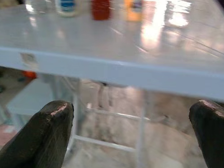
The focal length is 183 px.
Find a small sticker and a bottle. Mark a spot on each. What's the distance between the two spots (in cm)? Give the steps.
Small sticker: pixel (28, 60), depth ≈ 34.2 cm
Bottle: pixel (67, 0), depth ≈ 52.7 cm
Gap in the image plane ≈ 21.2 cm
Depth gap = 52.7 - 34.2 = 18.5 cm
Total distance = √(gap in the image plane² + depth gap²) = √(21.2² + 18.5²) = 28.1 cm
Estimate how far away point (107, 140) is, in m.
1.09
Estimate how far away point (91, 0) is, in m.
0.48
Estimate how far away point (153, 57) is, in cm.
29.7
